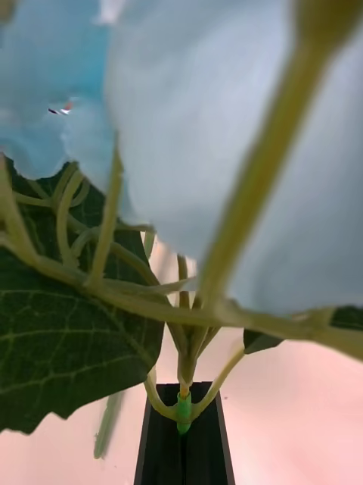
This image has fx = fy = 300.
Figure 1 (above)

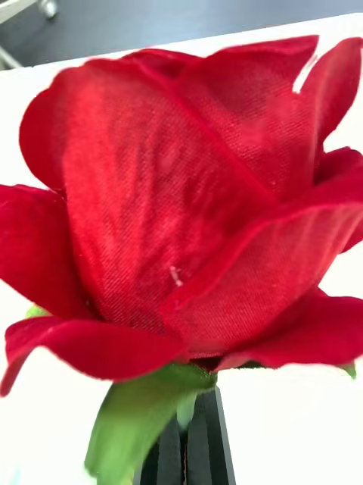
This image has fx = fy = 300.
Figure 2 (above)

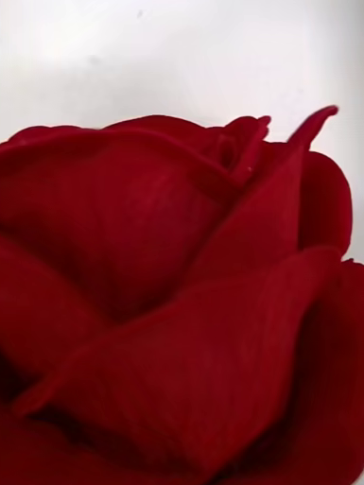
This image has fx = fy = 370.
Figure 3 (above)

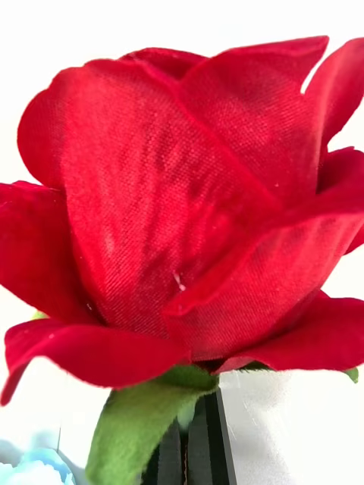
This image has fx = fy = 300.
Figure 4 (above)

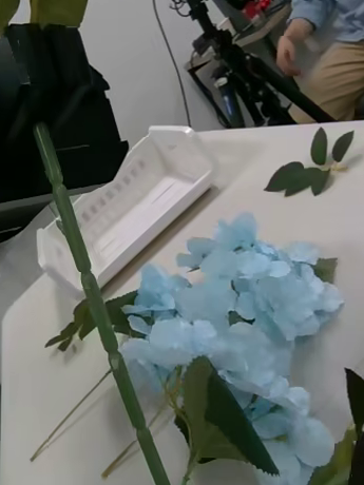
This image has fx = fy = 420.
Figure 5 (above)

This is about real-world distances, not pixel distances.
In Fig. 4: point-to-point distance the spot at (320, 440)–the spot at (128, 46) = 0.168 m
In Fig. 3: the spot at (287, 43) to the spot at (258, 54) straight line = 0.009 m
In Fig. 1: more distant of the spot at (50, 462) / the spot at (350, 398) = the spot at (50, 462)
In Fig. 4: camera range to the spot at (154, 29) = 0.123 m
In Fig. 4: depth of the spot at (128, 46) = 0.127 m
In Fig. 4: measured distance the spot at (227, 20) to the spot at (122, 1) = 0.050 m
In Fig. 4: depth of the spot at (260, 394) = 0.104 m
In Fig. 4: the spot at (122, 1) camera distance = 0.129 m
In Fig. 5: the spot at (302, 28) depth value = 1.516 m
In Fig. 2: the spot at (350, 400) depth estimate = 0.221 m
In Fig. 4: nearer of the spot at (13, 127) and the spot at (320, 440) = the spot at (320, 440)
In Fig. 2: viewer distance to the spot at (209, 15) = 1.495 m
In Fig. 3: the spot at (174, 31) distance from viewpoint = 0.105 m
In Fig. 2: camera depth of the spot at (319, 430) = 0.223 m
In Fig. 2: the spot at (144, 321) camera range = 0.077 m
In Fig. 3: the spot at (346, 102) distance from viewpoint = 0.107 m
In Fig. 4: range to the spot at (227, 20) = 0.113 m
